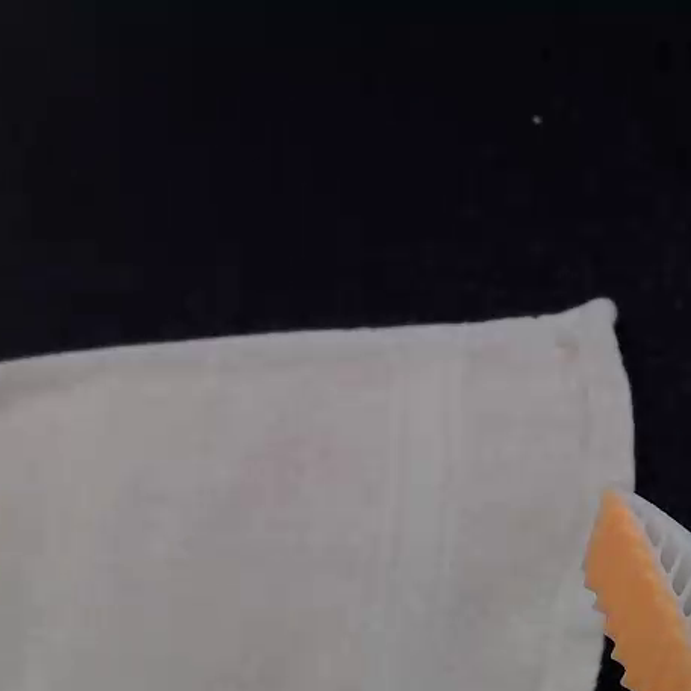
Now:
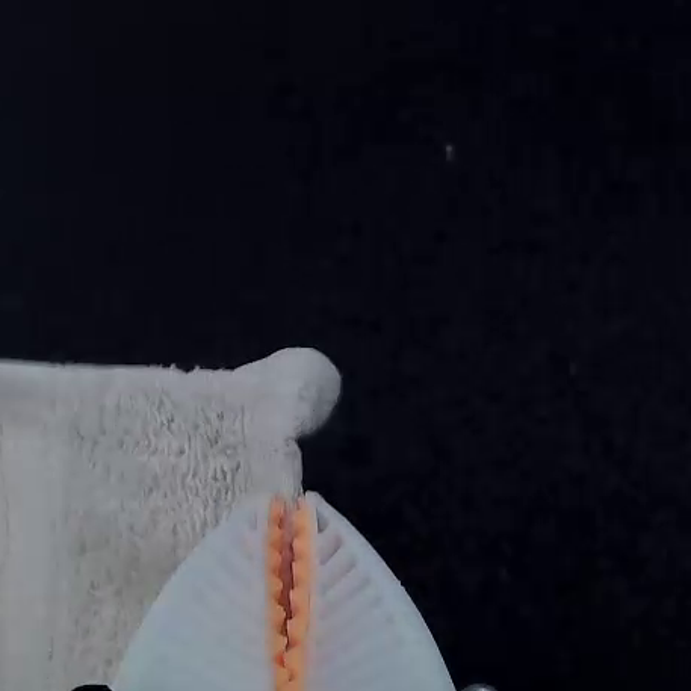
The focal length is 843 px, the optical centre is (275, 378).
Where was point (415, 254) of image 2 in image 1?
[526, 215]
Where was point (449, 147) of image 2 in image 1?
[544, 111]
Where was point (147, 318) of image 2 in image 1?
[268, 295]
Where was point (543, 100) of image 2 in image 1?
[625, 61]
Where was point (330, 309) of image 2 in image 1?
[451, 273]
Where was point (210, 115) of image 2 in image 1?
[305, 94]
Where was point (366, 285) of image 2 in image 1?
[483, 247]
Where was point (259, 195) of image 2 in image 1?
[366, 168]
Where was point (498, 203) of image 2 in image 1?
[597, 161]
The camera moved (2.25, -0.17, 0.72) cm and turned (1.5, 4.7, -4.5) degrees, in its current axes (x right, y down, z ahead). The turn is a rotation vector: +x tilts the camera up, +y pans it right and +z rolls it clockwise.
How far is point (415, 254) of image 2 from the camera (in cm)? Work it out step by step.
In image 1: (526, 215)
Lens distortion: too large to triangulate
Depth by eye ~ 29.3 cm
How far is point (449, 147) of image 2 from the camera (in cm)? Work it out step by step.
In image 1: (544, 111)
Lens distortion: too large to triangulate
Depth by eye ~ 30.4 cm
